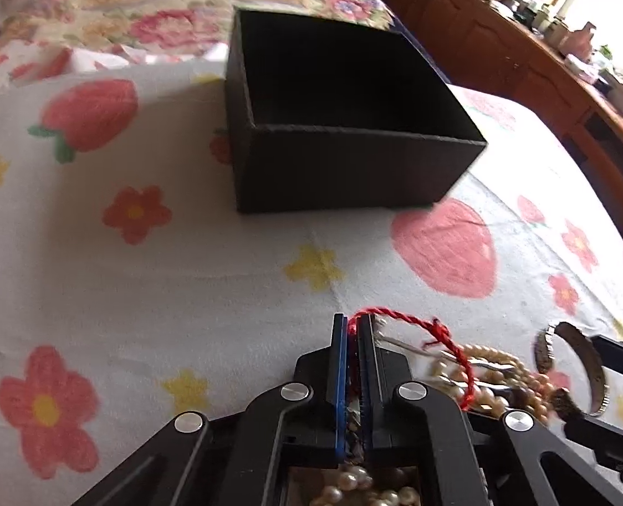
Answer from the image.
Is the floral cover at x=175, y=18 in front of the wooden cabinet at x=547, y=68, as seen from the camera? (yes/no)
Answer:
Yes.
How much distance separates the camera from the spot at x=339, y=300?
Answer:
0.156 meters.
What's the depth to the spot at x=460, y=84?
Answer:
1.380 meters.
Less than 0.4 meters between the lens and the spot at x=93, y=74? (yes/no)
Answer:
Yes.
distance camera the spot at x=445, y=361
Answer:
0.151 meters.
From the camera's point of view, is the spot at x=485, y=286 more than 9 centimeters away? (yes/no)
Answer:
Yes.
